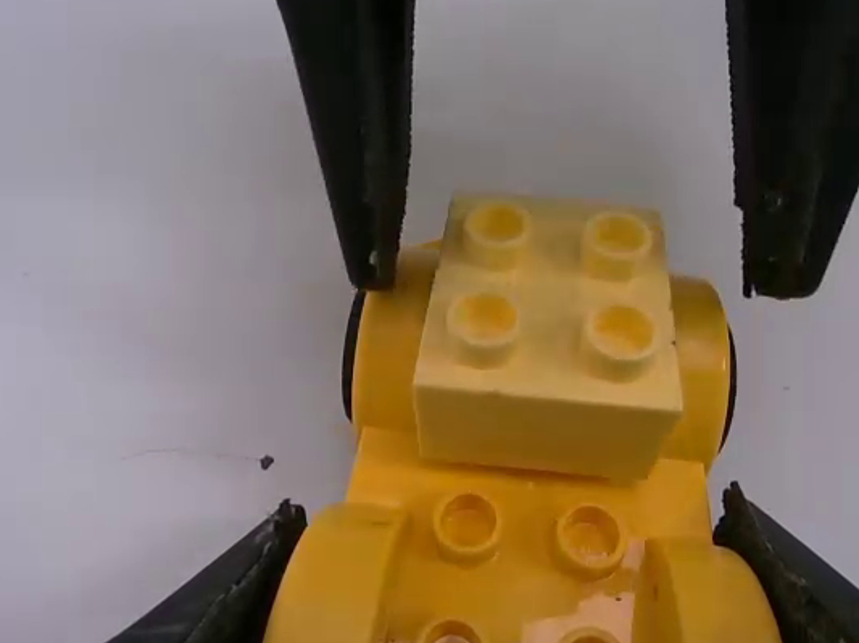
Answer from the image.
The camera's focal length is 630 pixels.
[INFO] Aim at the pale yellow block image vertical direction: up
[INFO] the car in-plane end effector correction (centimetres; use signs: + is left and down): -1.0, -0.7
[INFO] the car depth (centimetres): 8.6
